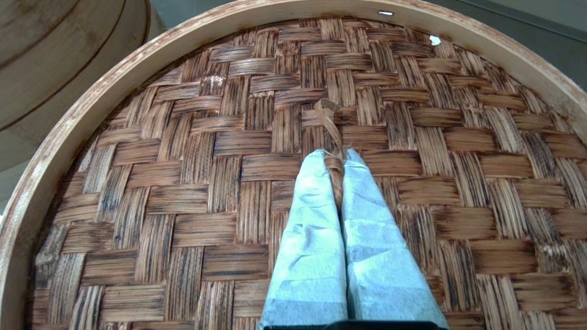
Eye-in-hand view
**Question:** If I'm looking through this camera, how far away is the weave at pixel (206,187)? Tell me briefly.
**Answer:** The weave at pixel (206,187) has a depth from the camera of 153 mm.

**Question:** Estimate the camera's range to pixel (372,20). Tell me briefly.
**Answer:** The distance from the camera to pixel (372,20) is 202 mm.

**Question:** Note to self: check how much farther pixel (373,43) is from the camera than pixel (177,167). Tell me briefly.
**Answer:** The difference in camera distance, pixel (373,43) minus pixel (177,167), is 30 mm.

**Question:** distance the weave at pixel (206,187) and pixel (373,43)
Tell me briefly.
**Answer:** The actual distance between the weave at pixel (206,187) and pixel (373,43) is close to 127 mm.

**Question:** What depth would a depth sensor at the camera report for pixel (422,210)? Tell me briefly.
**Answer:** The z-distance from the camera to pixel (422,210) is 138 mm.

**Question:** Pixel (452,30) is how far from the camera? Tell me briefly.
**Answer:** The depth of pixel (452,30) is 185 mm.

